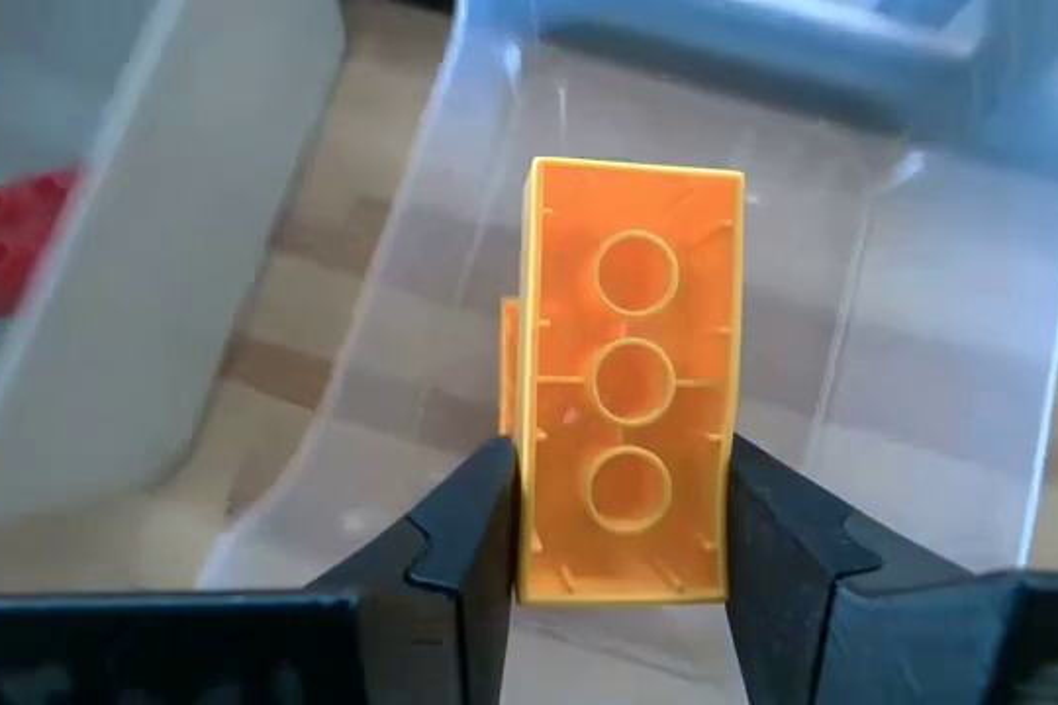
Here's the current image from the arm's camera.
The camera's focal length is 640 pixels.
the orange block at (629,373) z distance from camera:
9.3 cm
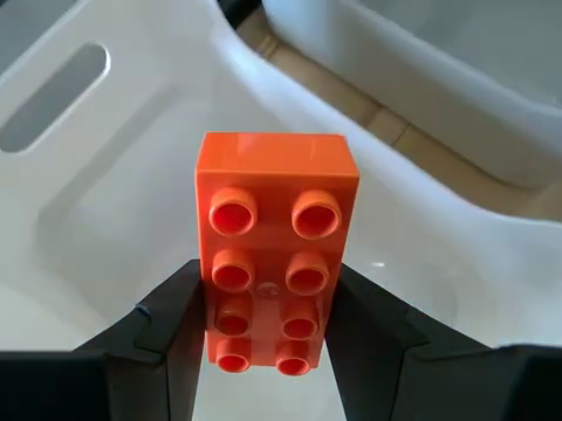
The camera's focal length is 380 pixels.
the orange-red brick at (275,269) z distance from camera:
8.7 cm
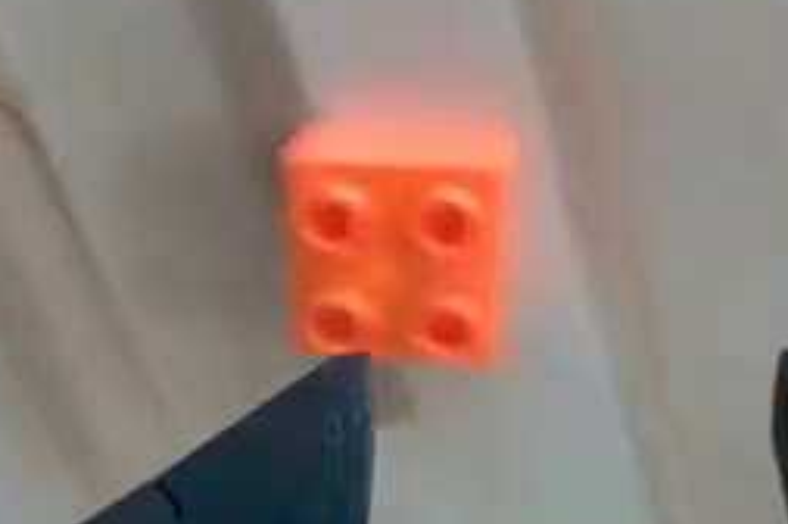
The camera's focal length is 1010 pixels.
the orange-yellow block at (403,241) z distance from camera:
14.8 cm
